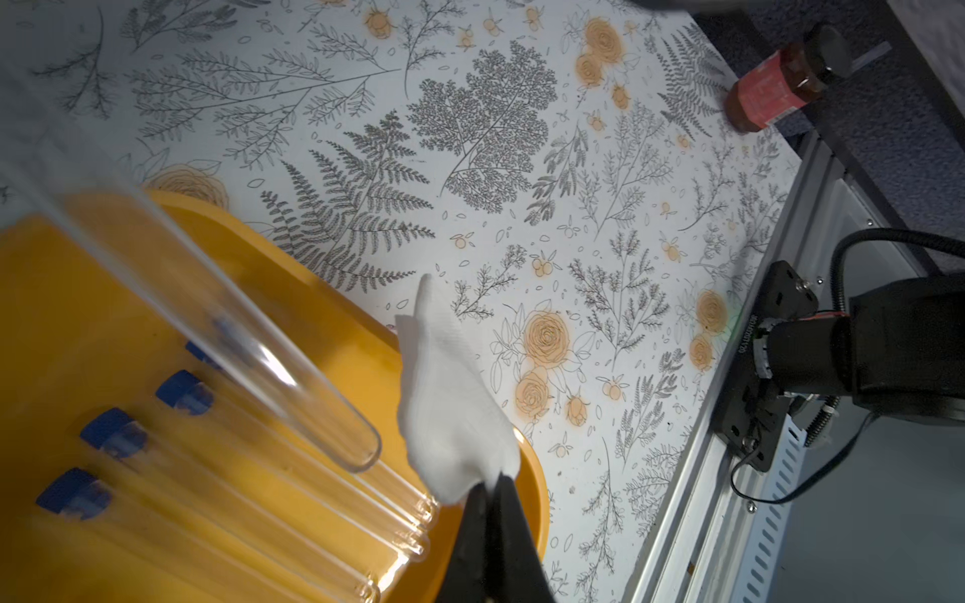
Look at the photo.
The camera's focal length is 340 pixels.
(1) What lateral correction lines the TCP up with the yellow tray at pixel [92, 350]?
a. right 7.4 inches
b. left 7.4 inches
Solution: b
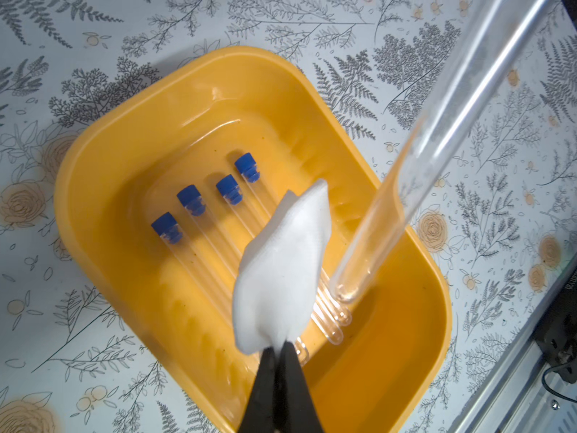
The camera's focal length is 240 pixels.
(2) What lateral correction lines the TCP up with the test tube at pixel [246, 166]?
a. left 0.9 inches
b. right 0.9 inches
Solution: a
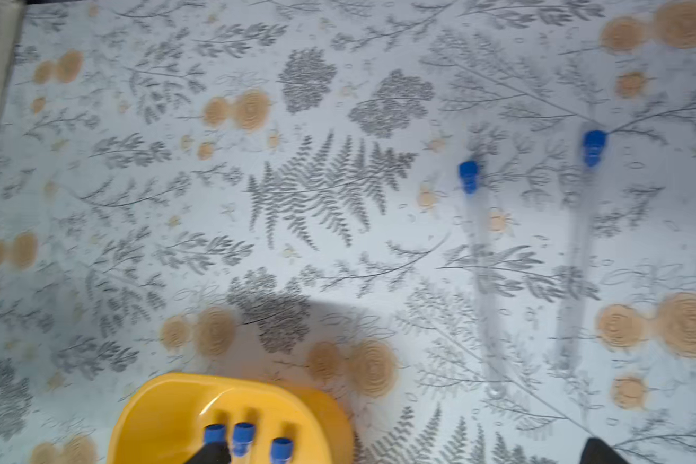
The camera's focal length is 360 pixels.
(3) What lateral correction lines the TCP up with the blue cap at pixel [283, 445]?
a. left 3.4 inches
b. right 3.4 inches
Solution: a
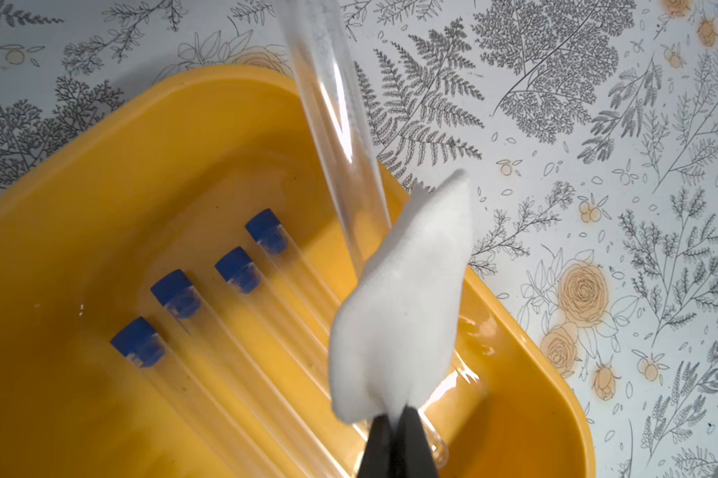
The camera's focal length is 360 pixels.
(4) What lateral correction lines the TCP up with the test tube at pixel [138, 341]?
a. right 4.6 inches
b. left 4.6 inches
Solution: b
